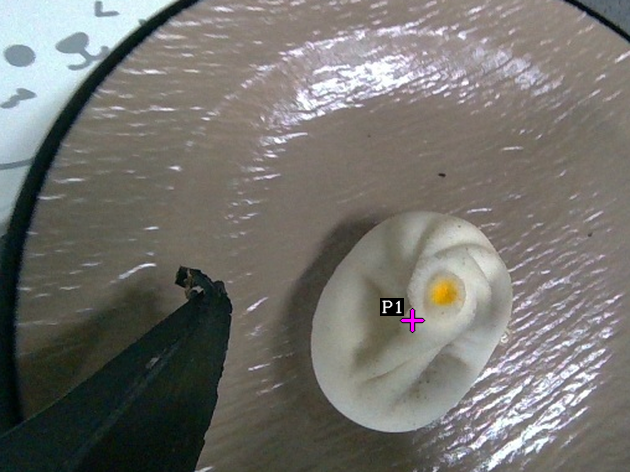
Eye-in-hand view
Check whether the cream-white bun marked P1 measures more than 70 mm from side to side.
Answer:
No.
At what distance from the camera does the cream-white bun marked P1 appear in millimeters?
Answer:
Somewhere near 110 mm.
